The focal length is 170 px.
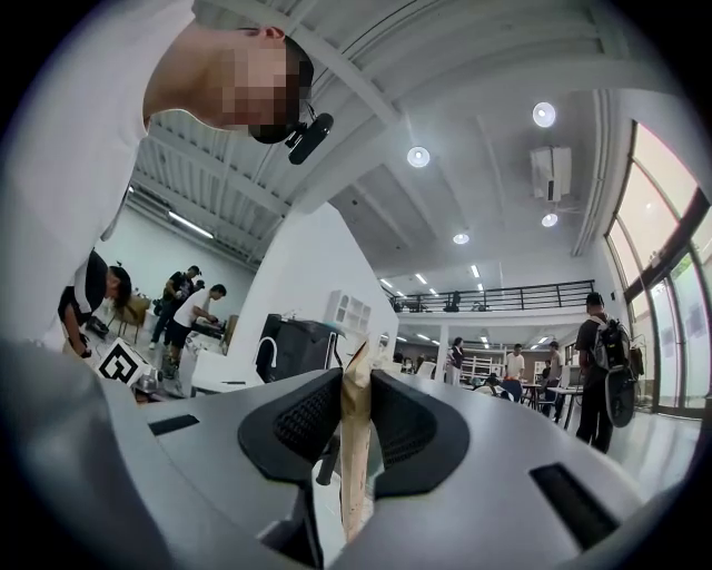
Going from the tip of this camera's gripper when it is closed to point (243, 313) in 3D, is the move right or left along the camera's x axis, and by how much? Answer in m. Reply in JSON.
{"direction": "left", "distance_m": 1.147}

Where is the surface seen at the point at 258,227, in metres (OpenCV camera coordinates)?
(-1.908, -1.133, 2.883)

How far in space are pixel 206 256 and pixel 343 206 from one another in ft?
14.651

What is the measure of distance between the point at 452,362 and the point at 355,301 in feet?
8.168

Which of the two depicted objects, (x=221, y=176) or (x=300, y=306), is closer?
(x=221, y=176)

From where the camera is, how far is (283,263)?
1749 mm

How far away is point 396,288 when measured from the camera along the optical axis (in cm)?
957.3

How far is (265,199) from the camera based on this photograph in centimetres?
196.5

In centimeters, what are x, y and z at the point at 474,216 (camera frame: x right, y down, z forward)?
(389.6, -231.8, 469.2)

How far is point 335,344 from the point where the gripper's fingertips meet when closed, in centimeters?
160.9

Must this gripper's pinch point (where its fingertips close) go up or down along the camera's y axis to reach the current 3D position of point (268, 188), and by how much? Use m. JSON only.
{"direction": "up", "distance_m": 1.372}

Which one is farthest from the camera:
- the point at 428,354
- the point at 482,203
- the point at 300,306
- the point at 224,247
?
the point at 428,354

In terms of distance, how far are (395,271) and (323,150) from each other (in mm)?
6690

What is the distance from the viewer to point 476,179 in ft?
11.978

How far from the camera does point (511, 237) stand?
4498mm

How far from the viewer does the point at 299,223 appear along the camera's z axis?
1.906m

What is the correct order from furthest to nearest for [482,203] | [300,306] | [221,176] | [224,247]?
[482,203] > [224,247] > [300,306] > [221,176]

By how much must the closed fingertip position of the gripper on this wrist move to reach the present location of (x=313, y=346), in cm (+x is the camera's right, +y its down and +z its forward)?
(-38.9, 49.1, 132.5)

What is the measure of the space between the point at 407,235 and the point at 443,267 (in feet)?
6.629

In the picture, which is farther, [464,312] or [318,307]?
[464,312]

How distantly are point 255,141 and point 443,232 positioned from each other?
6.229m

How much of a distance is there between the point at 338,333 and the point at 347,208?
5.137 metres

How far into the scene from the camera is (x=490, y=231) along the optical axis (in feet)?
15.948

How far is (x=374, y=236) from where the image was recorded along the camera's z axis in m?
6.819

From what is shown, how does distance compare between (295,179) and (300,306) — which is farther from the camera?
(300,306)

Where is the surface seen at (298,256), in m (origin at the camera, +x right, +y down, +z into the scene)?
(-0.934, -0.471, 2.573)

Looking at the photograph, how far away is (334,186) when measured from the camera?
4.891 feet
